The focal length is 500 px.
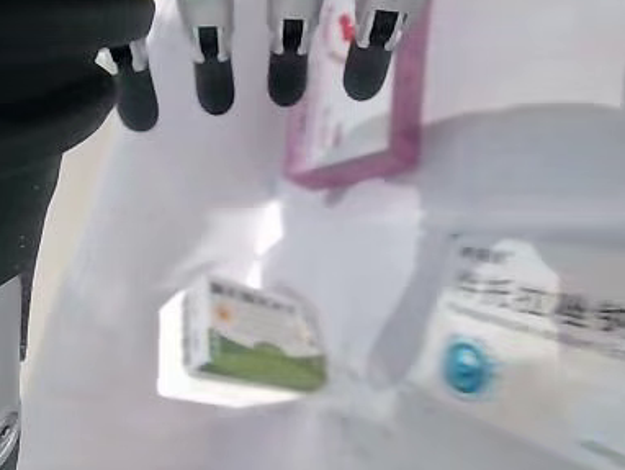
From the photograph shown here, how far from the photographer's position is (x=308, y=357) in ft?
0.829

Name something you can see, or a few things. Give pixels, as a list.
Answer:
- small box [246,339]
- pink box [360,126]

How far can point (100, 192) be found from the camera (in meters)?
0.278

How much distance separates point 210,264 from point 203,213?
0.102 feet

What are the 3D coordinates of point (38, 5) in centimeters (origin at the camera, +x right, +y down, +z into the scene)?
(-3.2, -2.7, 5.4)

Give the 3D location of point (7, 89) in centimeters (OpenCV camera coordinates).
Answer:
(-3.9, -1.9, 5.9)

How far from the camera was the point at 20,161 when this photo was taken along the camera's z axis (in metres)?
0.064

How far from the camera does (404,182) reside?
9.10 inches

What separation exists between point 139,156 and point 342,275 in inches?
5.40

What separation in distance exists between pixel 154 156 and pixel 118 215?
40 millimetres

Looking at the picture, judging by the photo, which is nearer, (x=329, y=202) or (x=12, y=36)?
(x=12, y=36)

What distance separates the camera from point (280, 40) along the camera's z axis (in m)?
0.149

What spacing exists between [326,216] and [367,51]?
0.409 ft

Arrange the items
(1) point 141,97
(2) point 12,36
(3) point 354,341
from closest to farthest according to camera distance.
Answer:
(2) point 12,36 < (1) point 141,97 < (3) point 354,341

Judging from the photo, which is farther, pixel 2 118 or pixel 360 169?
pixel 360 169

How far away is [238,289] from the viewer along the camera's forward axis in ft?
0.869

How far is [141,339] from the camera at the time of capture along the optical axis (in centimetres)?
29.0

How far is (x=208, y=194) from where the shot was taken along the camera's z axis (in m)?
0.301
